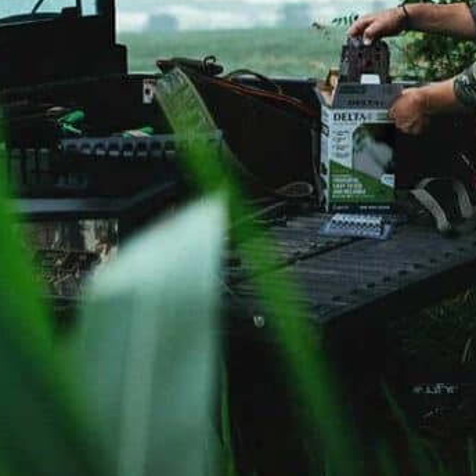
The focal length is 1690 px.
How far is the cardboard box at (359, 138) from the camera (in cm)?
477.7
